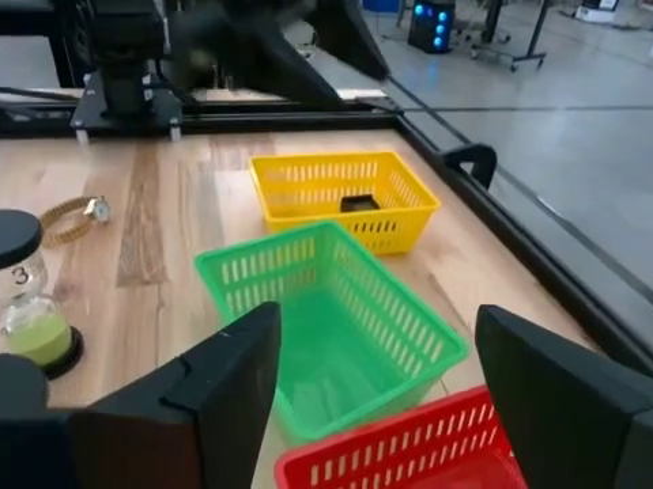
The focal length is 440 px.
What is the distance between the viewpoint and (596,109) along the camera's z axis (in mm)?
3643

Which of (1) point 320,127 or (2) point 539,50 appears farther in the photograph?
(2) point 539,50

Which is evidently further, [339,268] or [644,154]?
[644,154]

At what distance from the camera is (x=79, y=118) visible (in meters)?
0.53

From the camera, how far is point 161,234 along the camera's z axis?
408 mm

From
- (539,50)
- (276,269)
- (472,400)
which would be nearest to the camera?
(472,400)

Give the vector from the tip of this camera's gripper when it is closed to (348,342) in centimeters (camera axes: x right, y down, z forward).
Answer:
(0.3, 5.3, 21.3)

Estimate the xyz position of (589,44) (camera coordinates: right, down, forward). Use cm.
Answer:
(315.8, -240.4, 520.9)

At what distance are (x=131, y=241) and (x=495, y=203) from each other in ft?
1.19

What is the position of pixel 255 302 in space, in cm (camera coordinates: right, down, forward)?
(-5.4, 4.4, 33.7)

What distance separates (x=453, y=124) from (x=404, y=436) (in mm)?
3155

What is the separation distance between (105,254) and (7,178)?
180mm

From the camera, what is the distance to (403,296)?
287 mm

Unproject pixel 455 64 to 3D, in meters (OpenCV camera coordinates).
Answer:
(1.266, -1.771, 4.326)

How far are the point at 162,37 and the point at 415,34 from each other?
4.55m

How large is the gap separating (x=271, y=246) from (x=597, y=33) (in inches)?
258.58

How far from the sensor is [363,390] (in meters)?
0.29

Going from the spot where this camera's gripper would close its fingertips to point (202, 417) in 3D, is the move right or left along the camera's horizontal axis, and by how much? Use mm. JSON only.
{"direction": "left", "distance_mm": 30}

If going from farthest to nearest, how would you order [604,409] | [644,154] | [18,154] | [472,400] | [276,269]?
[644,154]
[18,154]
[276,269]
[472,400]
[604,409]

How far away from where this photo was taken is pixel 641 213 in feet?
7.64

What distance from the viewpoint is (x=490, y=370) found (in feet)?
0.32

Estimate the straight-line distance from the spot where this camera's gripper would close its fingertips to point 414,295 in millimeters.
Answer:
179

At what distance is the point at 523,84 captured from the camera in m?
4.02

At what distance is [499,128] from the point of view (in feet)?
10.33

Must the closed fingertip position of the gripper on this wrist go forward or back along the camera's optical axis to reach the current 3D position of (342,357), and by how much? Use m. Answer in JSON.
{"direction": "forward", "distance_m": 0.203}

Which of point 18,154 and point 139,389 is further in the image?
point 18,154

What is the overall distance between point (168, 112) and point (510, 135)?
9.676 feet
